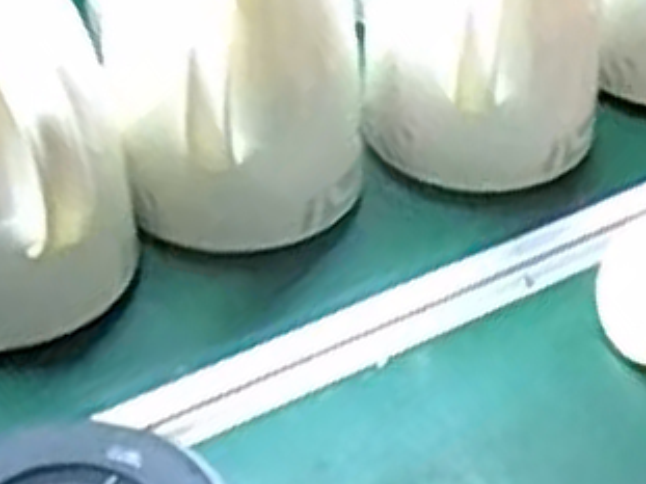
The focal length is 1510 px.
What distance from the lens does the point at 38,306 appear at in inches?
33.30

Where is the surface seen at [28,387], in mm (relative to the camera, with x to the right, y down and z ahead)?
(-156, 78, 830)

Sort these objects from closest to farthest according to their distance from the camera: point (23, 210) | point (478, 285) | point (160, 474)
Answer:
point (160, 474) → point (23, 210) → point (478, 285)

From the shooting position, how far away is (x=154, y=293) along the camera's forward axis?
2.888 feet

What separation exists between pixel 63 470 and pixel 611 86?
51.0 centimetres

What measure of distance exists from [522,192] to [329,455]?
251 mm

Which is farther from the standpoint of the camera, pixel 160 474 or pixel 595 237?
pixel 595 237

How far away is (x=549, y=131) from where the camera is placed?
37.26 inches

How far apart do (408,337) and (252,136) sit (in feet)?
0.476

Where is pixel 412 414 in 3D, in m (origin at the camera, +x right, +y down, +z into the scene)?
(0.049, 0.095, 0.833)

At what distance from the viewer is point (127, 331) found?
2.825 feet

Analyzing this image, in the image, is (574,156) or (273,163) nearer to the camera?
(273,163)

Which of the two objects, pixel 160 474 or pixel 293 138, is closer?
pixel 160 474

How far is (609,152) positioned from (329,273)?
22.1cm

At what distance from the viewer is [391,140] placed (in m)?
0.925

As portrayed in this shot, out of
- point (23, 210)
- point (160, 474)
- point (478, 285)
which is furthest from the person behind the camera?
point (478, 285)

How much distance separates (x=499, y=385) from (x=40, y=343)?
25.4 centimetres

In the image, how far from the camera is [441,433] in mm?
821

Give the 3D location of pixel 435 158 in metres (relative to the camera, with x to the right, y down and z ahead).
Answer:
(0.068, -0.051, 0.924)

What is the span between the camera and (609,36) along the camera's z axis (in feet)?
3.158

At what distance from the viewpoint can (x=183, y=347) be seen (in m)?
0.858

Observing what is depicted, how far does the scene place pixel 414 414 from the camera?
2.737ft

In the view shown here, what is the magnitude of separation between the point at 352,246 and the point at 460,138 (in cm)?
9.3
